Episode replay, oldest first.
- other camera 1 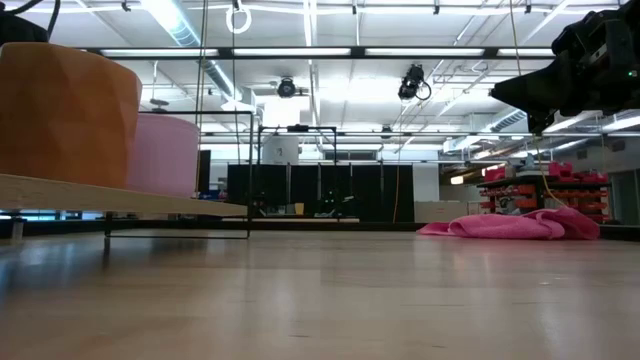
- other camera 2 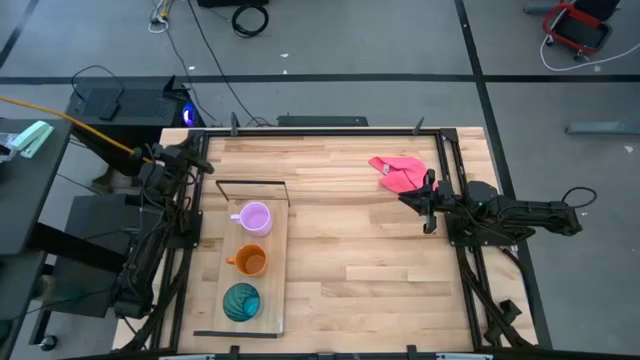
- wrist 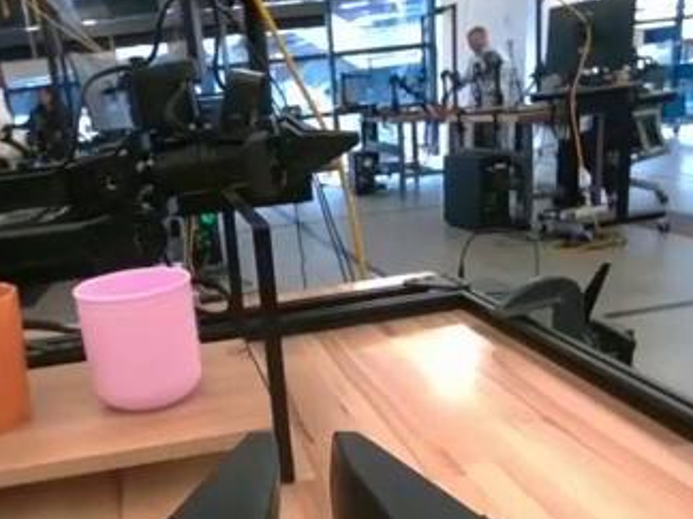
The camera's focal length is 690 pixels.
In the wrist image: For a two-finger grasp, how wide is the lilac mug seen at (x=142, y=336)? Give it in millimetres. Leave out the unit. 83
